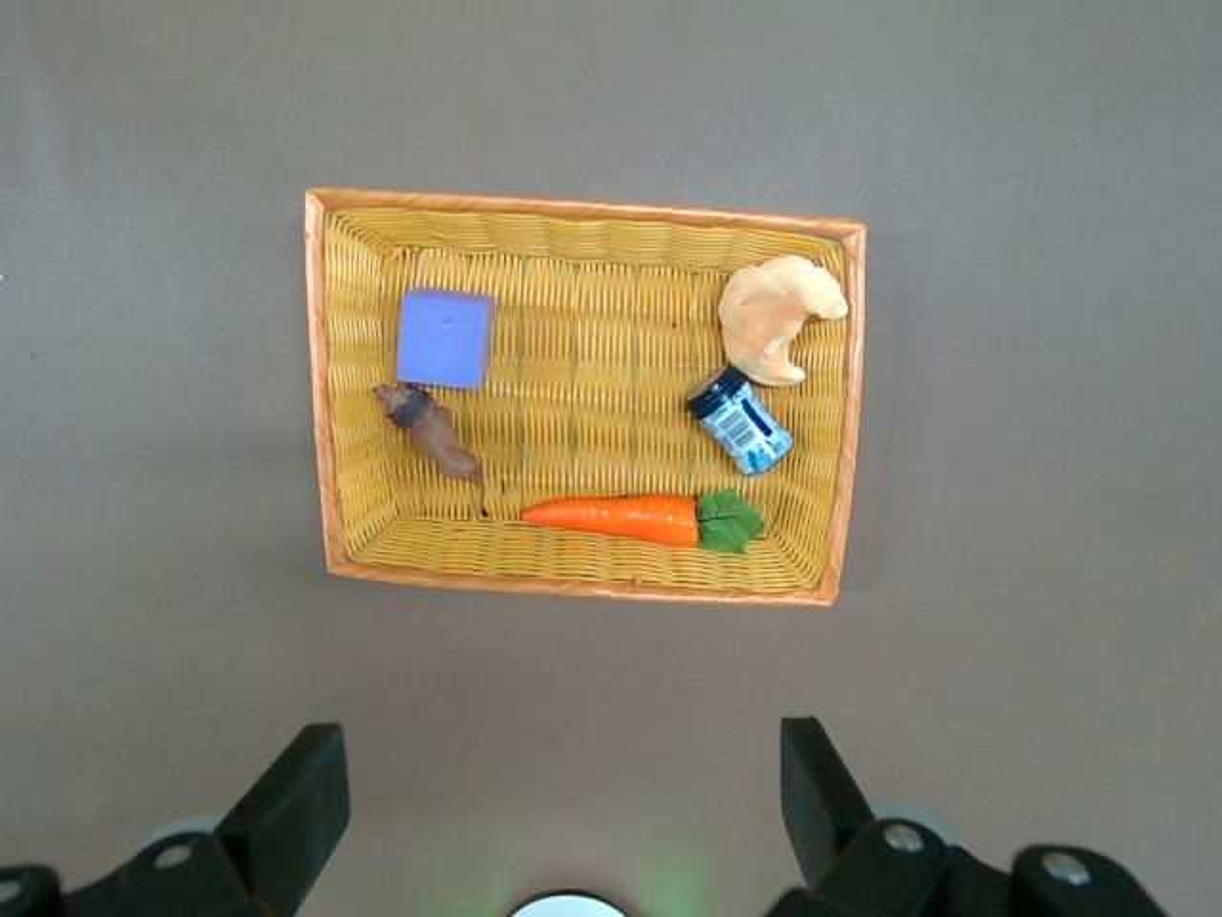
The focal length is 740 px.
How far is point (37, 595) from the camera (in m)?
0.63
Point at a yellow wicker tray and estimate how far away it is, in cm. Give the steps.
Pixel: (340, 383)
Edges: (313, 384), (857, 413)
Size in the image = sqrt((857 - 313)^2 + (413 - 384)^2) = 545 px
True size: about 39.2 cm
Depth = focal length * true size / size in the image = 740 * 39.2 / 545 = 53.2 cm
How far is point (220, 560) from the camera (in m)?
0.62
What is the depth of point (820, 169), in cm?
55.8
